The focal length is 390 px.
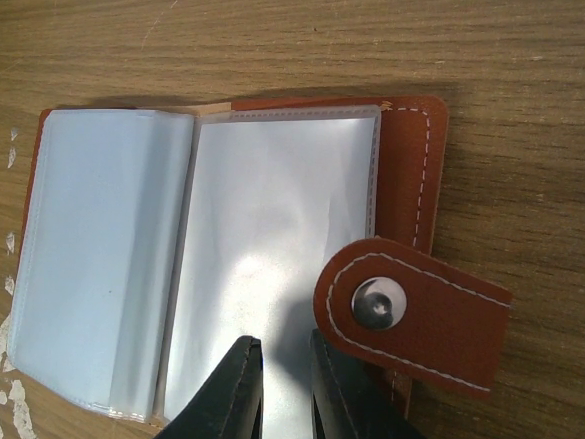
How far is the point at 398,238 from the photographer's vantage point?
0.290ft

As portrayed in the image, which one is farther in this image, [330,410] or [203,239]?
[203,239]

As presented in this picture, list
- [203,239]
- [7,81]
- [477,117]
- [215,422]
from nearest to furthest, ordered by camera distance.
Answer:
[215,422], [477,117], [203,239], [7,81]

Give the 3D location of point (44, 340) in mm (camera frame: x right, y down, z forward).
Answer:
(-85, 41, 130)

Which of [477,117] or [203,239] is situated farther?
[203,239]

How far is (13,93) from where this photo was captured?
179 millimetres

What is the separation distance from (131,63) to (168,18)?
0.022 metres

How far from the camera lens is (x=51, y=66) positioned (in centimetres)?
16.7

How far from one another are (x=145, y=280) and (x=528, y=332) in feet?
0.324

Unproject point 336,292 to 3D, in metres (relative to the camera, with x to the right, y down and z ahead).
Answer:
(0.007, 0.012, 0.065)

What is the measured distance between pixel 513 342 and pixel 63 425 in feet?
0.510

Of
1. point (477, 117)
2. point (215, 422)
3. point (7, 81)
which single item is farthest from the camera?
point (7, 81)

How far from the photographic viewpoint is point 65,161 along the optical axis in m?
0.133

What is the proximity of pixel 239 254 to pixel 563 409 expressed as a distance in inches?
3.11

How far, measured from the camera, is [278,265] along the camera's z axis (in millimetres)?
100

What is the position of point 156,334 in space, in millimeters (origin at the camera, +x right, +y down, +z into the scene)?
(-41, 34, 116)

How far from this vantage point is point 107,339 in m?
0.116

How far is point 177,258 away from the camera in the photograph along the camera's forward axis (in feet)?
0.384

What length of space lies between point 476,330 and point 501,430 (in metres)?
0.035

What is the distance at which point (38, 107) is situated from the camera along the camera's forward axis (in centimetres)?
16.9

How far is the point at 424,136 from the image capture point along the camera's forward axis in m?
0.088

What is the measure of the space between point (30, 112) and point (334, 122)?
0.149 m

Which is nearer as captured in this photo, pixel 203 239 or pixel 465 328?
pixel 465 328
